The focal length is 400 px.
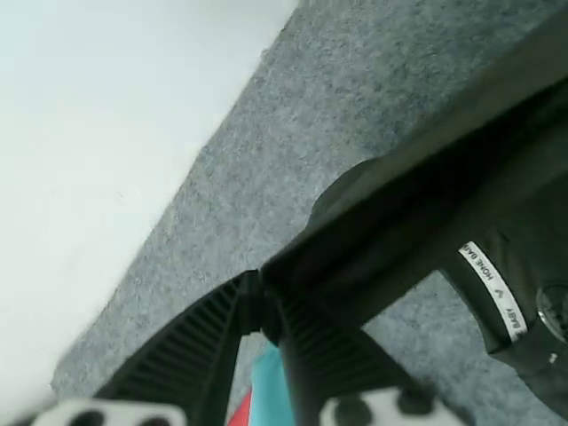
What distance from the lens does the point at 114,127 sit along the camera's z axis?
33.3 cm

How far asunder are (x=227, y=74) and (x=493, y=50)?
0.216 m

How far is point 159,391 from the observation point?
0.266 ft

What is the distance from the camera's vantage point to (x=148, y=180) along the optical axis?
1.287ft

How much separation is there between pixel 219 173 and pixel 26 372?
0.355 meters

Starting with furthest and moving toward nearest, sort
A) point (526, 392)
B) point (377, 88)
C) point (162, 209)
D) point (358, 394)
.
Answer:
point (162, 209), point (377, 88), point (526, 392), point (358, 394)

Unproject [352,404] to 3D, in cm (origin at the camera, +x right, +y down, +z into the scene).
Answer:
(1.3, 3.5, 7.4)

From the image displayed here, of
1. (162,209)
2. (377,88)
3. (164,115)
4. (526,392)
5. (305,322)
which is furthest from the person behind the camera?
(162,209)

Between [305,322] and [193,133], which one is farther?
[193,133]

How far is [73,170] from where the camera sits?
336mm

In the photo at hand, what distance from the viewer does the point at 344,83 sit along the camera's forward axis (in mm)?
306

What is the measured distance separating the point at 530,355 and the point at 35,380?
54.6cm

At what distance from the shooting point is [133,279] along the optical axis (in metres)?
0.443

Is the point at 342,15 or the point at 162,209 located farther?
the point at 162,209

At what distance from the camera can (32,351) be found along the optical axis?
46.3cm

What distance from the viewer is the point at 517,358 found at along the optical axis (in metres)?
0.222

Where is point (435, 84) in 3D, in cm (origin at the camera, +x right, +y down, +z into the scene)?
(10.1, -8.6, 26.7)

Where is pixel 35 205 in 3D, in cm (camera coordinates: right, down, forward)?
(-20.7, -0.7, 33.7)

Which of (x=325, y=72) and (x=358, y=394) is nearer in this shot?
(x=358, y=394)

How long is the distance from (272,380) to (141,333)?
0.223m

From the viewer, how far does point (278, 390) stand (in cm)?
25.0

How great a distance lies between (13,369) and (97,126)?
333mm
